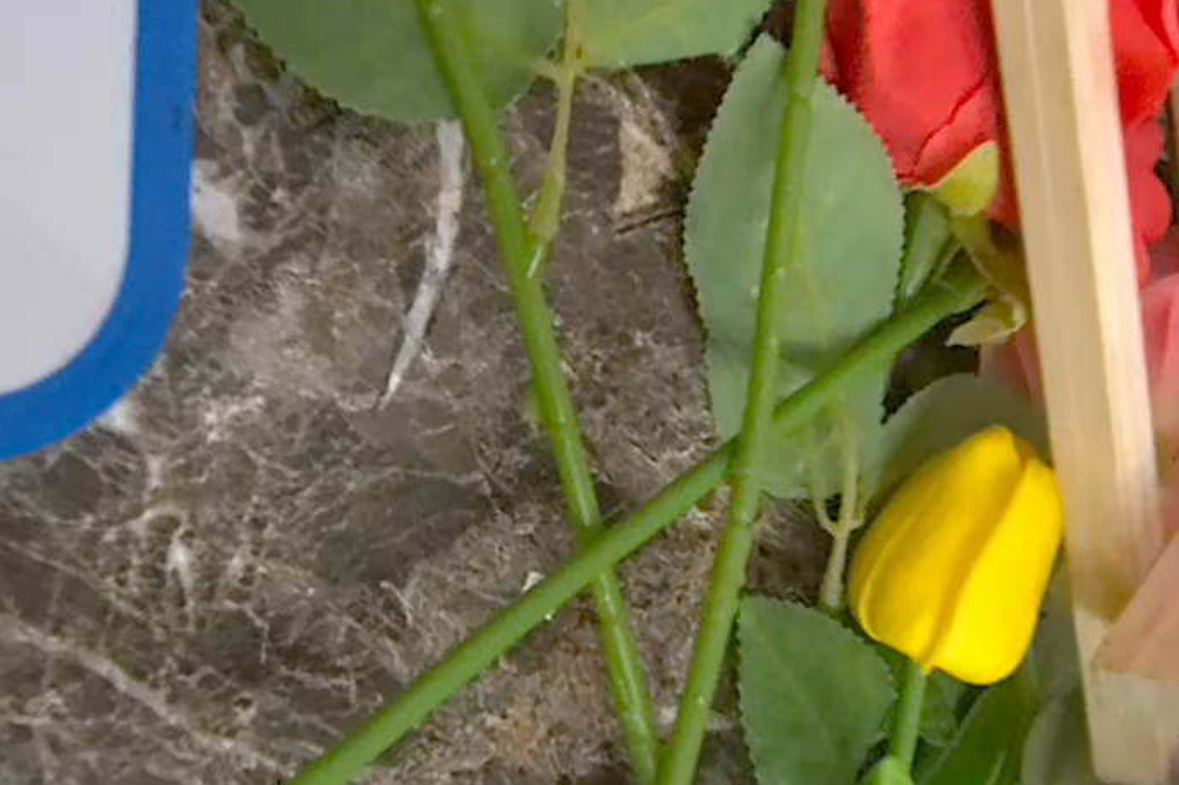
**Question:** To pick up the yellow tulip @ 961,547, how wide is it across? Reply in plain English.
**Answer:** Something like 3.3 cm.

